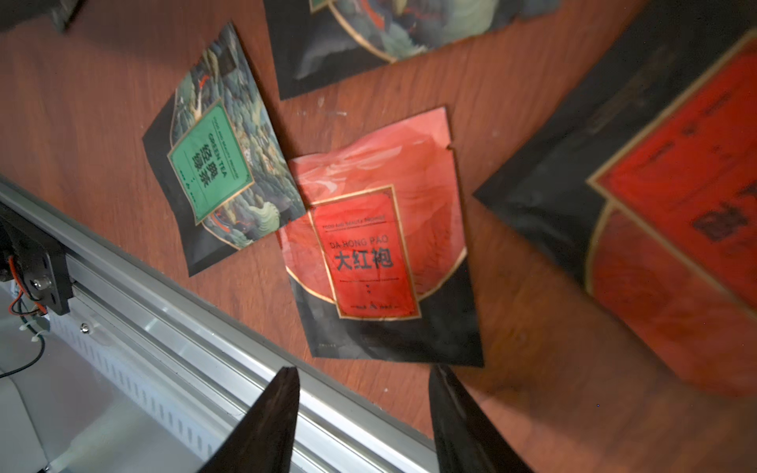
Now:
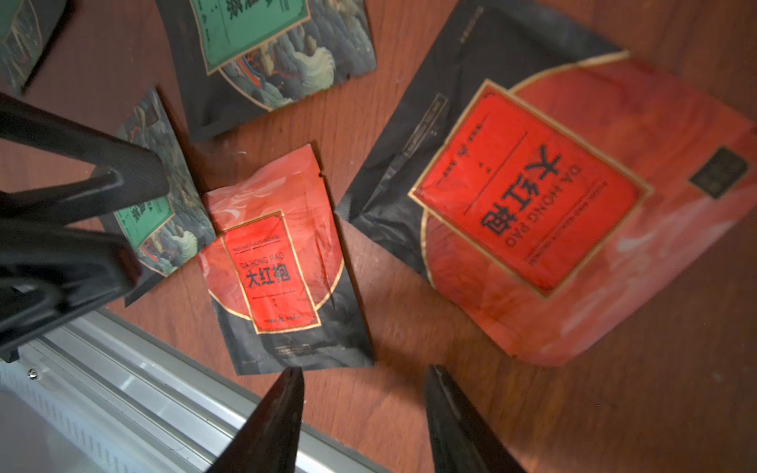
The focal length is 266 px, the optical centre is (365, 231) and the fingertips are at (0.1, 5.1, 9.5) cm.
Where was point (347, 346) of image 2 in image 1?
[450, 343]
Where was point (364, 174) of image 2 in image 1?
[528, 150]
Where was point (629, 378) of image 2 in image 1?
out of view
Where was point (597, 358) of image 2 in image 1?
out of view
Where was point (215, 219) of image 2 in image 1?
[303, 191]
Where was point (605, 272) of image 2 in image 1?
out of view
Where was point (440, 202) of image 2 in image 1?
[634, 194]
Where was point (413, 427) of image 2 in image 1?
[517, 431]
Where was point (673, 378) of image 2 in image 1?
out of view
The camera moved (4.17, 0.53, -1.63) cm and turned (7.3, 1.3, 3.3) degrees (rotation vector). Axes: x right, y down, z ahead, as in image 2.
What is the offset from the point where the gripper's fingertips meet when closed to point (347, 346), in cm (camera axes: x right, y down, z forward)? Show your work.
Same point in image 1: (450, 343)
Lens distortion: small
Corrected for the turn = (450, 343) rotated by (-7.3, -1.3, -3.3) degrees = (456, 379)
Shift in x = 456 - 347 = 109 px
Pixels from centre = 456 - 365 = 91 px
Depth = (focal length * move right - pixels from centre * move ahead) / shift = (266 * 4.17 - 91 * (-1.63)) / 109 = (1109.22 - (-148.33)) / 109 = 1257.55 / 109 = 11.5 cm
Right of the camera ≈ -0.8 cm
Down from the camera ≈ 4.7 cm
Offset = (right, down, depth) - fingertips = (-0.8, 4.7, 11.5) - (0.1, 5.1, 9.5) = (-0.9, -0.4, 2.0) cm
Would the fingertips close on that exact spot? no
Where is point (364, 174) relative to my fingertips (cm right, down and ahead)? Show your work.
Same point in image 1: (528, 150)
Lens distortion: small
Corrected for the turn = (528, 150) rotated by (-7.3, -1.3, -3.3) degrees = (511, 178)
Shift in x = 511 - 364 = 147 px
Pixels from centre = 511 - 365 = 146 px
Depth = (focal length * move right - pixels from centre * move ahead) / shift = (266 * 4.17 - 146 * (-1.63)) / 147 = (1109.22 - (-237.98)) / 147 = 1347.2 / 147 = 9.2 cm
Right of the camera ≈ 0.0 cm
Down from the camera ≈ -1.8 cm
Offset = (right, down, depth) - fingertips = (0.0, -1.8, 9.2) - (0.1, 5.1, 9.5) = (-0.1, -6.9, -0.3) cm
Would the fingertips close on that exact spot? no
